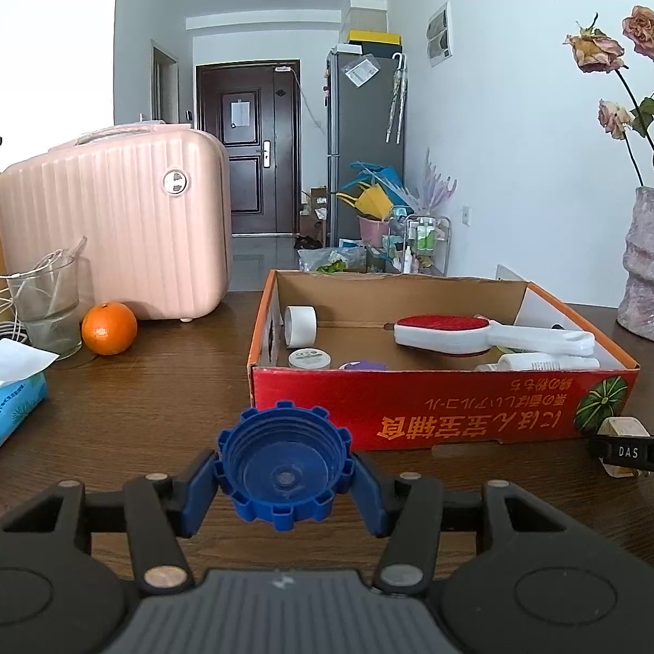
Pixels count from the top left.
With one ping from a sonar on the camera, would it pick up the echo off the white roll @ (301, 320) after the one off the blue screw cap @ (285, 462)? Yes
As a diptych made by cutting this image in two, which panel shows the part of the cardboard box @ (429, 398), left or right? Right
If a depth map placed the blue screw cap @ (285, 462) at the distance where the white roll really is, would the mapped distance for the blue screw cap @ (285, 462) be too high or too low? Too high
